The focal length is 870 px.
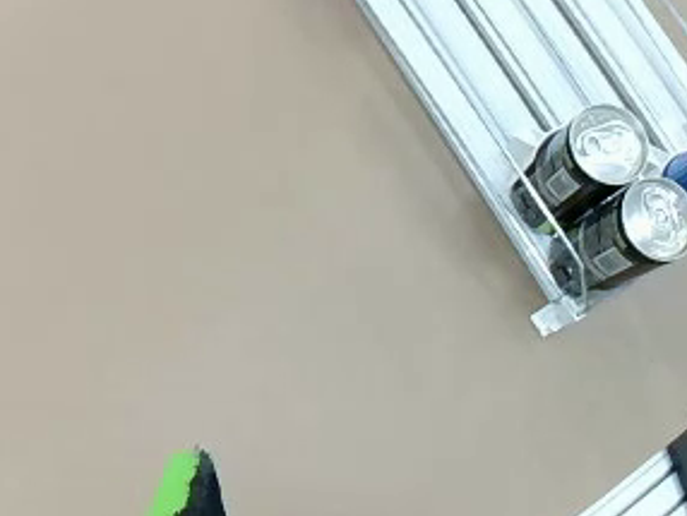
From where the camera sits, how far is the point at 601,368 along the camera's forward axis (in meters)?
0.595

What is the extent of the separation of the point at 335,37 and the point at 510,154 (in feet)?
0.500

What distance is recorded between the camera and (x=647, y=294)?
0.614 m

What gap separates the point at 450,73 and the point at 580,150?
158 millimetres

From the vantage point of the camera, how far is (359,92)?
0.609 meters

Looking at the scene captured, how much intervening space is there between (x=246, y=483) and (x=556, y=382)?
8.72 inches

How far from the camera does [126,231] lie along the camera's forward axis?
563 millimetres

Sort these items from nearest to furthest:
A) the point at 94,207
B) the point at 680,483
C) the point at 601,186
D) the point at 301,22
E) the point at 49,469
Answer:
the point at 601,186, the point at 49,469, the point at 94,207, the point at 301,22, the point at 680,483

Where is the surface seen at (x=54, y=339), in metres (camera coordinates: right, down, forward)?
(-0.187, 0.054, 0.541)

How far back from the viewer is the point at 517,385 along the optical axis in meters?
0.583

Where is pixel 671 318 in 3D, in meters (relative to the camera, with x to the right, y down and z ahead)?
(0.242, 0.046, 0.612)

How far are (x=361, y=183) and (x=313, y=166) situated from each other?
0.035 metres

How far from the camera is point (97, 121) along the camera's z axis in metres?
0.575

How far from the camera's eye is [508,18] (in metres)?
0.635

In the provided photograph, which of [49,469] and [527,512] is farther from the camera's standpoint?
[527,512]

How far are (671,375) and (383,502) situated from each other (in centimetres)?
23.1

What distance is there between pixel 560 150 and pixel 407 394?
190mm

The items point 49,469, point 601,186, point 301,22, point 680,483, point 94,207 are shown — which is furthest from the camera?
point 680,483

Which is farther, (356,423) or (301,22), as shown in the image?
(301,22)

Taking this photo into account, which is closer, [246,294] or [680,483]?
[246,294]

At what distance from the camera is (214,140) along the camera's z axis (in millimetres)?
586

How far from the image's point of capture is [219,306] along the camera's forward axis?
56.3cm

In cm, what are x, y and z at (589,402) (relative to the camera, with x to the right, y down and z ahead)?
(17.1, 10.2, 58.8)
